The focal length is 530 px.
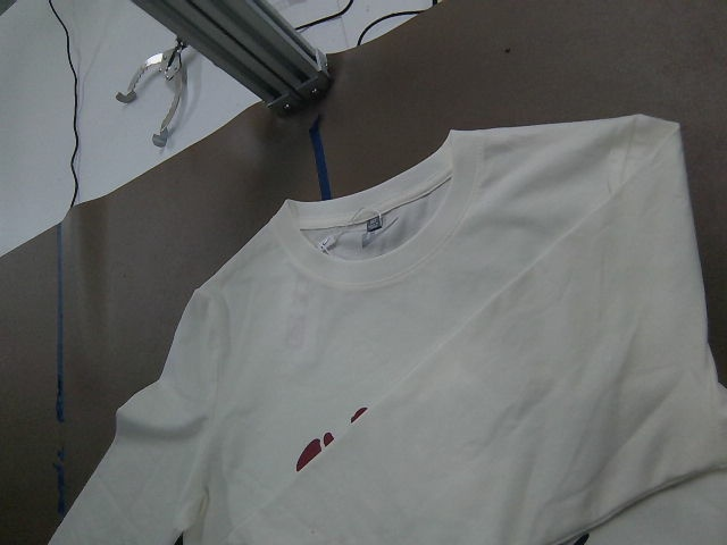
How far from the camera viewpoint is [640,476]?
12.45 inches

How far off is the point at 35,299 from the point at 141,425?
0.891 feet

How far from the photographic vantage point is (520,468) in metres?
0.351

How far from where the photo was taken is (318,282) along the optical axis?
0.465m

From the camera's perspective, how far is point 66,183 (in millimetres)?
890

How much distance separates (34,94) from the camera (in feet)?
3.328

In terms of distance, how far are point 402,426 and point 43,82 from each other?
1010 mm

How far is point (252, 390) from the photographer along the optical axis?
475 mm

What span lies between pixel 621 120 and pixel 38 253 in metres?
0.702

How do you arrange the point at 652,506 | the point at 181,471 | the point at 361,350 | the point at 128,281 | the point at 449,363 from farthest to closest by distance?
1. the point at 128,281
2. the point at 181,471
3. the point at 361,350
4. the point at 449,363
5. the point at 652,506

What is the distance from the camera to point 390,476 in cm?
39.5

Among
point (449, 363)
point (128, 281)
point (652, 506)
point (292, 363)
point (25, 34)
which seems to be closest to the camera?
point (652, 506)

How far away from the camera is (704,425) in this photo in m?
0.306

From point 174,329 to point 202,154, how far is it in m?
0.192

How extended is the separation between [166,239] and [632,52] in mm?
471

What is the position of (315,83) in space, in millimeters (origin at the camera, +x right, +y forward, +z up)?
(-46, 487, 174)

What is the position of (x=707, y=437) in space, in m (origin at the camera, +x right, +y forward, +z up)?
(0.199, 0.304, -0.097)

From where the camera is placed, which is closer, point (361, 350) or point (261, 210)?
point (361, 350)

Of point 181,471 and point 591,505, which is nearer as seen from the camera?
point 591,505

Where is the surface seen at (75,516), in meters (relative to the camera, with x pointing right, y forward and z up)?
(-0.308, 0.556, -0.261)

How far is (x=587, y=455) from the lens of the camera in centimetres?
33.3

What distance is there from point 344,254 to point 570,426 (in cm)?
22.3

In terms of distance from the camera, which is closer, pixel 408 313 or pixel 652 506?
pixel 652 506
